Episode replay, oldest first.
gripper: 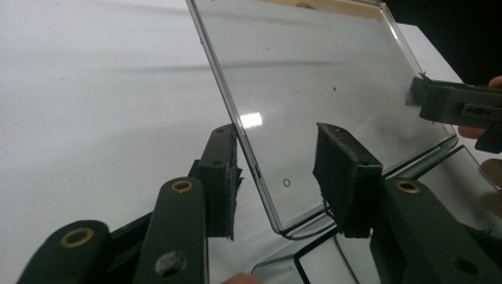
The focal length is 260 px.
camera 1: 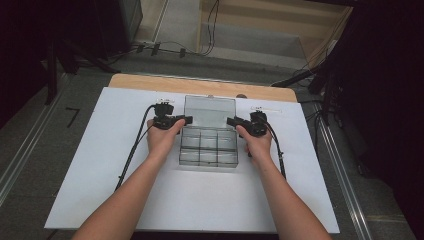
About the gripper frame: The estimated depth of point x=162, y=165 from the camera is 12.5 cm.
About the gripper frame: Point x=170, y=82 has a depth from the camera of 15.1 cm.
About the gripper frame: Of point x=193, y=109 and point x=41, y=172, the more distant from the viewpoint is point x=193, y=109.
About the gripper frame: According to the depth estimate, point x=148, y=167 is 12.2 cm from the camera.
